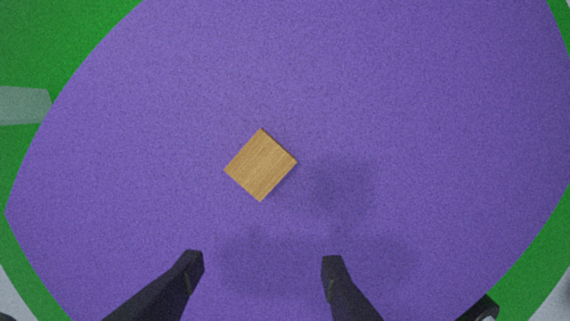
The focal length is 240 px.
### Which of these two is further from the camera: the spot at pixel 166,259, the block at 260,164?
the spot at pixel 166,259

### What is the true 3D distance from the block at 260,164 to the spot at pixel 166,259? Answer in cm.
roughly 16.2 centimetres

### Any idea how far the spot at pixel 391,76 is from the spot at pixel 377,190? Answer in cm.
roughly 11.2 centimetres

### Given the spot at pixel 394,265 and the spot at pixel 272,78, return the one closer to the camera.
the spot at pixel 272,78

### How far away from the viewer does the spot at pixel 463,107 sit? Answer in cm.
roughly 20.5 centimetres

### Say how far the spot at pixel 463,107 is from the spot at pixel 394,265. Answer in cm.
roughly 19.5 centimetres

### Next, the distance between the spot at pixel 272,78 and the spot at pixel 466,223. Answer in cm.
roughly 28.3 centimetres

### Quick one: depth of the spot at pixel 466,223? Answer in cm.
roughly 22.6 centimetres

